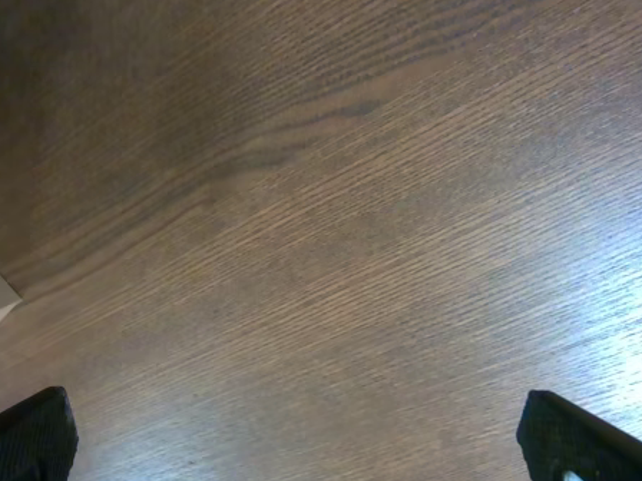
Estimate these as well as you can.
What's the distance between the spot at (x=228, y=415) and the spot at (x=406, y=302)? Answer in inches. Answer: It comes to 5.0 inches.
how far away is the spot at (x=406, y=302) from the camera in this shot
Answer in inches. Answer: I'd estimate 9.7 inches.
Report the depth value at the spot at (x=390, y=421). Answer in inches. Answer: Maybe 10.3 inches.
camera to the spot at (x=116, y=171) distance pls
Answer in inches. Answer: Roughly 10.0 inches from the viewpoint.
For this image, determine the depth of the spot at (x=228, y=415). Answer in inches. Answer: 10.9 inches or so.
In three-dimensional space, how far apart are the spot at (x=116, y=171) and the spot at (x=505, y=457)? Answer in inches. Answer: Somewhere around 10.4 inches.
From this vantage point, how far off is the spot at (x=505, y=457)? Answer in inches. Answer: Around 10.1 inches.
